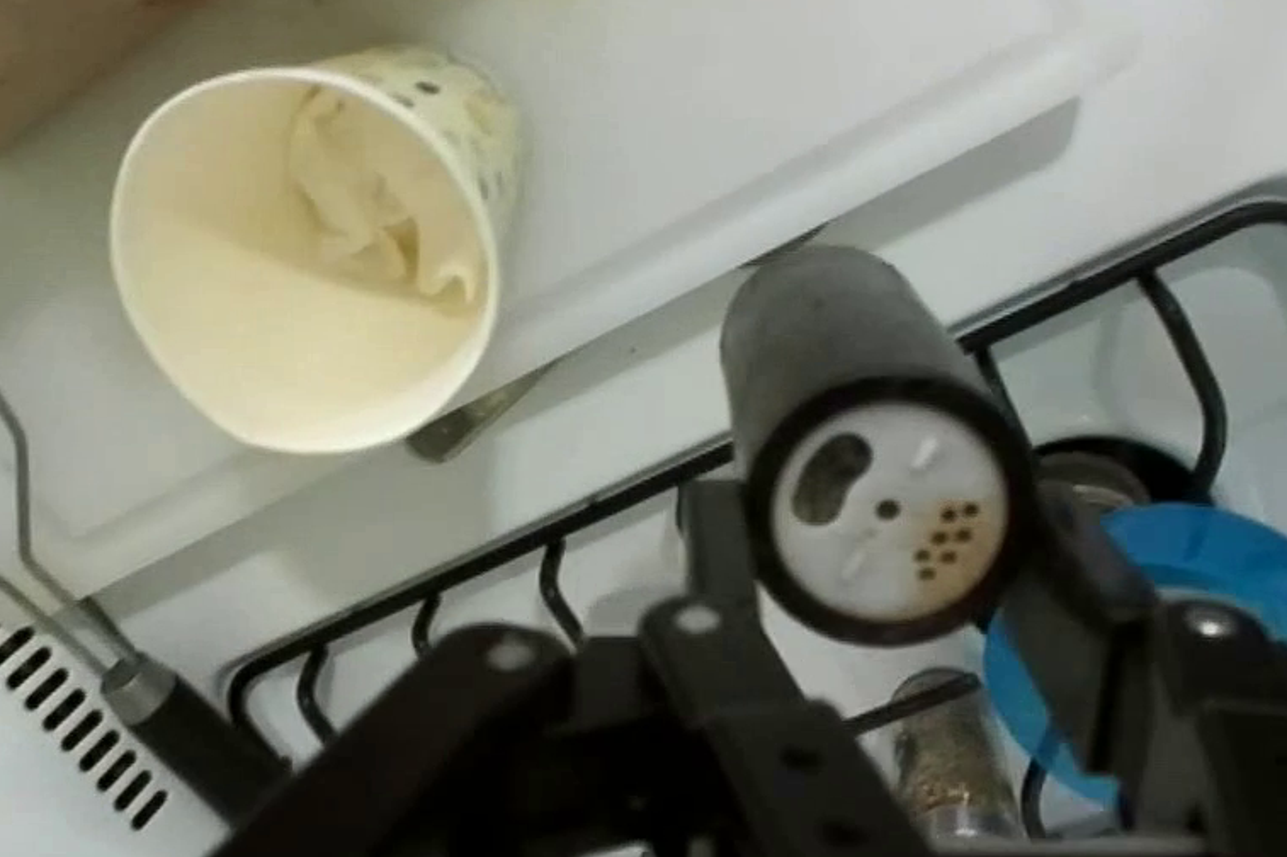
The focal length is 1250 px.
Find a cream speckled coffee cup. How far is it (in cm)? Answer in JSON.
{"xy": [247, 347], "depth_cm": 30.4}
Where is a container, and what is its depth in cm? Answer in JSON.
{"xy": [840, 310], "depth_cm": 17.8}
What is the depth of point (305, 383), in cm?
30.8
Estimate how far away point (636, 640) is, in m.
0.13
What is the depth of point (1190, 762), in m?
0.10
